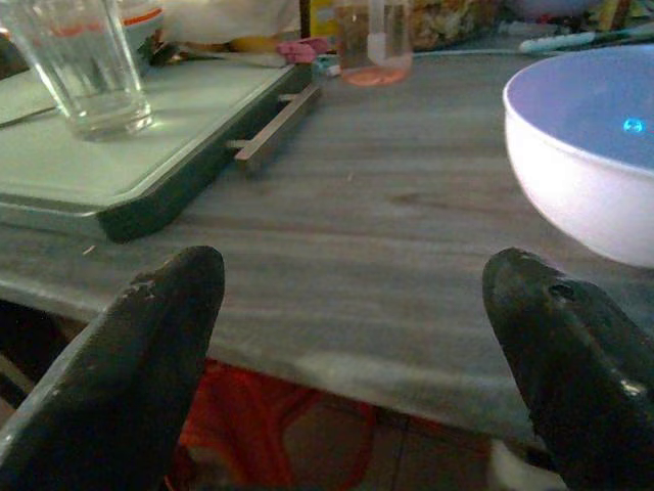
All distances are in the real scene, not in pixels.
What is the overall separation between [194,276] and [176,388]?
22mm

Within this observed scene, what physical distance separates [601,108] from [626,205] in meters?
0.108

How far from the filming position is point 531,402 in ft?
0.258

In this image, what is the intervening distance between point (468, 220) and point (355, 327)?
87mm

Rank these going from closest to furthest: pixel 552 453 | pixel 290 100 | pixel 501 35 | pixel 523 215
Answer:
pixel 552 453, pixel 523 215, pixel 290 100, pixel 501 35

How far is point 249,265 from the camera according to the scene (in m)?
0.205

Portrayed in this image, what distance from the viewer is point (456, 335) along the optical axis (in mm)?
160

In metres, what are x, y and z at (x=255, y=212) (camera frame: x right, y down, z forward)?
(-0.042, -0.018, 0.241)

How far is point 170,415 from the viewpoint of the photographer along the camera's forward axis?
0.071m

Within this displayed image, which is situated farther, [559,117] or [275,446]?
[275,446]

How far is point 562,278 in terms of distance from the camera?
0.078 metres

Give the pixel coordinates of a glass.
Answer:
(88, 68)

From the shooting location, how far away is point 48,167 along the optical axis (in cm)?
27.7

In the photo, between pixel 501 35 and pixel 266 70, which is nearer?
pixel 266 70

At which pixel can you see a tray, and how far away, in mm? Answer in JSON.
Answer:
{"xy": [123, 152], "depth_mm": 282}

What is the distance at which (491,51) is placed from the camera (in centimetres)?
41.3

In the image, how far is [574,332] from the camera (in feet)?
0.215

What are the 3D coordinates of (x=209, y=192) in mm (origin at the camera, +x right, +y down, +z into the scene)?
(-76, -33, 264)

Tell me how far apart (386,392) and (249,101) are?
261mm
